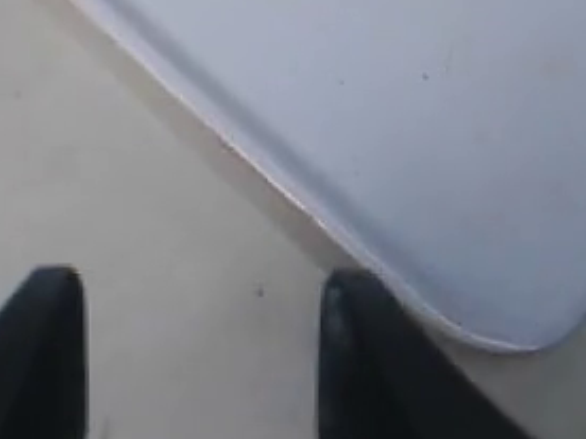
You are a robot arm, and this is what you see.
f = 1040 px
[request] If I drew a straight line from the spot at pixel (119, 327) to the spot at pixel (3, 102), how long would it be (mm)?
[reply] about 69 mm
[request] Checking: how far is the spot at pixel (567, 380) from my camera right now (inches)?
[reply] about 11.5 in
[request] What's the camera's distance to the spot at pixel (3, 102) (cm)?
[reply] about 27.8 cm
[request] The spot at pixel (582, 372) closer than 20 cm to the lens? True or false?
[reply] false
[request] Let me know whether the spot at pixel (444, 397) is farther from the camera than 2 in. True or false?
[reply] true
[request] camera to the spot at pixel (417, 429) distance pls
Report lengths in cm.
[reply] about 9.0 cm
